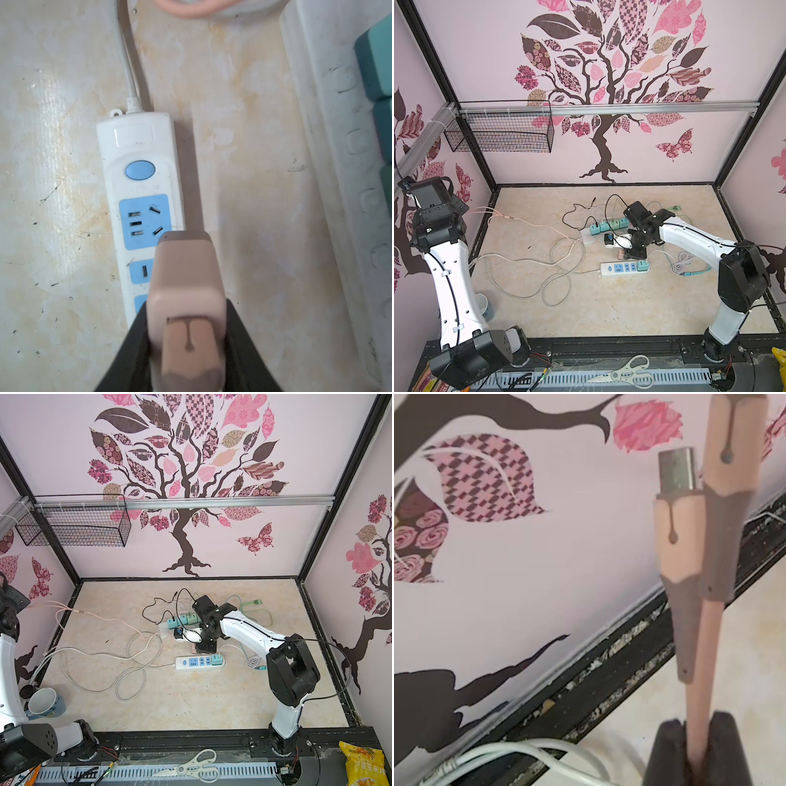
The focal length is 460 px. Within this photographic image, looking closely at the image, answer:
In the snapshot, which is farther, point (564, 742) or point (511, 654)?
point (564, 742)

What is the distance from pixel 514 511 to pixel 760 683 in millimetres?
337

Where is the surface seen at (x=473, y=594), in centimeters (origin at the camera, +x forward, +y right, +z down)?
(28.5, -6.2, -0.1)

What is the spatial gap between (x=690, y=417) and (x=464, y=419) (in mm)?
152

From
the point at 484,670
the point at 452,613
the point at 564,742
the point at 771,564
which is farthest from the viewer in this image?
the point at 771,564

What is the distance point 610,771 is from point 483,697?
0.124m

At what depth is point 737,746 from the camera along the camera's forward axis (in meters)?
0.087

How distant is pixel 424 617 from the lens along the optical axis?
272 mm

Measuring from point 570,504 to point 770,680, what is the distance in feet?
1.019

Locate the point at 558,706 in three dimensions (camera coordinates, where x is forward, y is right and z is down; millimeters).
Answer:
(506, -24, 101)

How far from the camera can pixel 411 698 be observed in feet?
1.143

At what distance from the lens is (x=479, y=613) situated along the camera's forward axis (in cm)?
31.2

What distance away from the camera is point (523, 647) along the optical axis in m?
0.415

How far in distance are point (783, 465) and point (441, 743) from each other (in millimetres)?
428

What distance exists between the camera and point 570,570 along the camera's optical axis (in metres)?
0.349

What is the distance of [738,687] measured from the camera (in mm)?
468

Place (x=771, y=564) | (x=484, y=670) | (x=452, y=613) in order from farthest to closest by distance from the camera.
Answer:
(x=771, y=564) > (x=484, y=670) > (x=452, y=613)

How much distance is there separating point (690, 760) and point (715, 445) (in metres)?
0.051

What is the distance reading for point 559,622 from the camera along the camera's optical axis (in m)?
0.423

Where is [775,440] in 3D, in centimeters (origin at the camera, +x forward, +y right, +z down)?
(41.3, 18.1, -13.4)

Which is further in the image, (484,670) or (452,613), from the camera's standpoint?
(484,670)

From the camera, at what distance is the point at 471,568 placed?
260 millimetres
